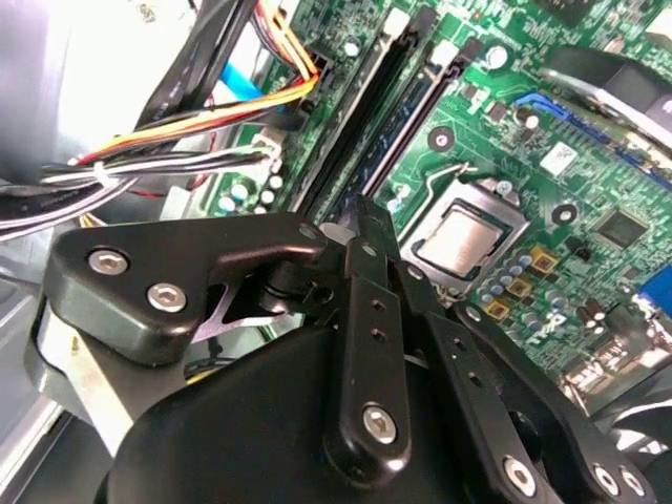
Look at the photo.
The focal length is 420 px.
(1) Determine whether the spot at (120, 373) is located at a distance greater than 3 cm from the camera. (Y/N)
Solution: Y
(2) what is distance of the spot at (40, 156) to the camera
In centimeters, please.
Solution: 21.7
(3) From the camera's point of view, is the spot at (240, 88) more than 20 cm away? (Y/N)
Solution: N
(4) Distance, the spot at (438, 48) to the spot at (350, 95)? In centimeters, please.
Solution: 3.7
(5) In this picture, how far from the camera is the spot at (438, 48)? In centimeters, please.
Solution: 14.9
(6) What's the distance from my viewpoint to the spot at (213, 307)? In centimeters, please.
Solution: 9.9
